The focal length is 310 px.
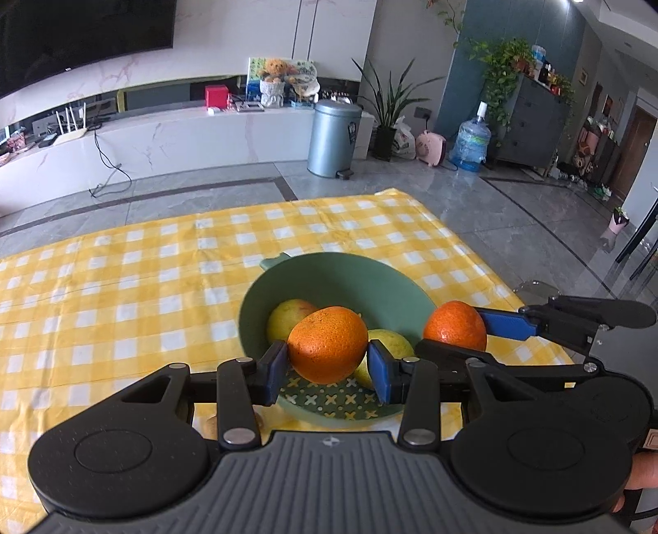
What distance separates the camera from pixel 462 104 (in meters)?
2.143

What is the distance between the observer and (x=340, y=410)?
28.9 cm

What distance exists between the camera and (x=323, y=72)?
163.9cm

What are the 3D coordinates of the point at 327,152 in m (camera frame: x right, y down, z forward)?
(-0.014, -0.643, 1.530)

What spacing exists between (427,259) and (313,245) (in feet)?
0.625

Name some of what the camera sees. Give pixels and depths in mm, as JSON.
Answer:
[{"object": "orange", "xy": [328, 344], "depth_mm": 139}]

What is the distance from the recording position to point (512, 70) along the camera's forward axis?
5.852 feet

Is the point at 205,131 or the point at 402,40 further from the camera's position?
the point at 402,40

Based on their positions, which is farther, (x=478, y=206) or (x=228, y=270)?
(x=478, y=206)

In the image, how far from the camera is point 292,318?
0.297 metres

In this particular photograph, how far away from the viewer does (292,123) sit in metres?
1.563

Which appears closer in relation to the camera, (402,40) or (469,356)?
(469,356)

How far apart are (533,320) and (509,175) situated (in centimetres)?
295.4

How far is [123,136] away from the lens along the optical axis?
118.8 cm

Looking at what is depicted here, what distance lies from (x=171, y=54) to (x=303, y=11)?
792mm

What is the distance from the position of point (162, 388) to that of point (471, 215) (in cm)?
178.6

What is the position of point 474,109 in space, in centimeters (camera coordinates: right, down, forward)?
(126.9, -145.5, 220.4)

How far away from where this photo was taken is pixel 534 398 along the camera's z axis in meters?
0.067
